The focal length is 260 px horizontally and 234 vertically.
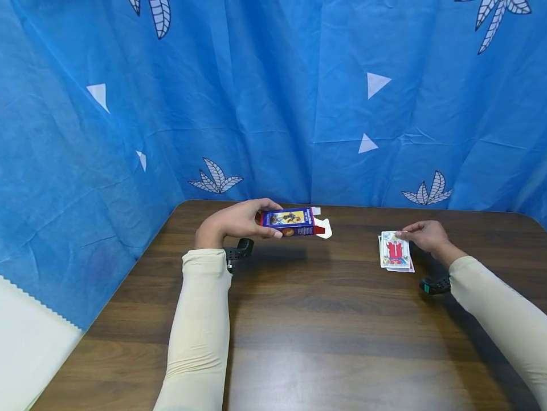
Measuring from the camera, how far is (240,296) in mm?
531

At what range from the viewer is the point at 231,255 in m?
0.454

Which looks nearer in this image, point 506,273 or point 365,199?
point 506,273

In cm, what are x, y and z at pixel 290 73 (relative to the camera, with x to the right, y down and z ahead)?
(3.2, -27.7, 49.8)

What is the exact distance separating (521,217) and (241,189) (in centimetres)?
78.3

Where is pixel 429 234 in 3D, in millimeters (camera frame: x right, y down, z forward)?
(319, 67, 505)

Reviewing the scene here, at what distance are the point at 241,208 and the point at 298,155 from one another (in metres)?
0.255

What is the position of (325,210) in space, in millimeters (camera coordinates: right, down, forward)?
(145, 15, 713)

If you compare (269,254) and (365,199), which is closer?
(269,254)

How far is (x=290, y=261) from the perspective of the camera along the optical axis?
23.15 inches

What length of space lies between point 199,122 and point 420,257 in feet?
2.065

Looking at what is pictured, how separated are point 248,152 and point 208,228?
0.296m

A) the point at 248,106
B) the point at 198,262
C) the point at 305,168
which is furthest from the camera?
the point at 305,168

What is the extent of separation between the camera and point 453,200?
2.227 feet

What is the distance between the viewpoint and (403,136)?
586 millimetres

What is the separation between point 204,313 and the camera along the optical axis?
392 mm

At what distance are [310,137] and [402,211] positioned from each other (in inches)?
14.41

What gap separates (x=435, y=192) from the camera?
25.76 inches

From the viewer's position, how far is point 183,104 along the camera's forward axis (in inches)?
23.83

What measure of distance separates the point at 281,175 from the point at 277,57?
306 mm

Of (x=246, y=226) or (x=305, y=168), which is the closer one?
(x=246, y=226)

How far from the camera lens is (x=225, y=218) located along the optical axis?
446mm

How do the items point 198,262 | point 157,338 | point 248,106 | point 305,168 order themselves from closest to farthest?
point 198,262 → point 157,338 → point 248,106 → point 305,168
